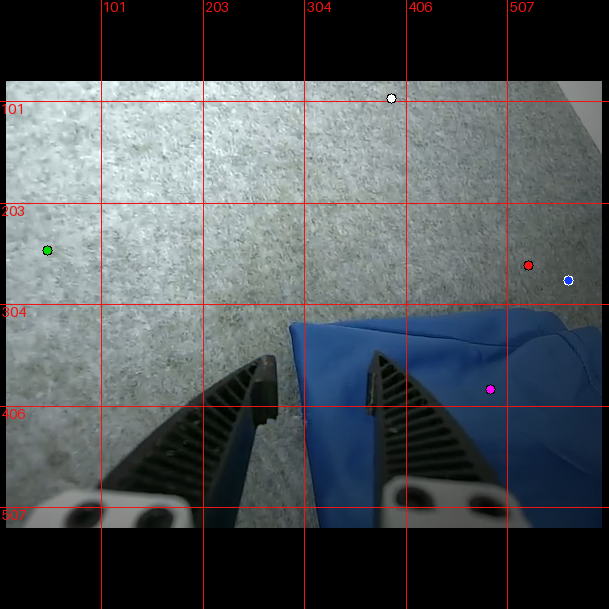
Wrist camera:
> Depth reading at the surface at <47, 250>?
About 21.1 centimeters.
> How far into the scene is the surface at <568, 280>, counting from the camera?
About 30.3 centimeters.
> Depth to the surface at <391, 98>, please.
About 32.5 centimeters.
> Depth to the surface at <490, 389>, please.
About 21.5 centimeters.
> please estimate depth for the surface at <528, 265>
About 29.7 centimeters.
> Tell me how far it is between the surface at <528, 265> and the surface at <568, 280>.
About 3.4 centimeters.
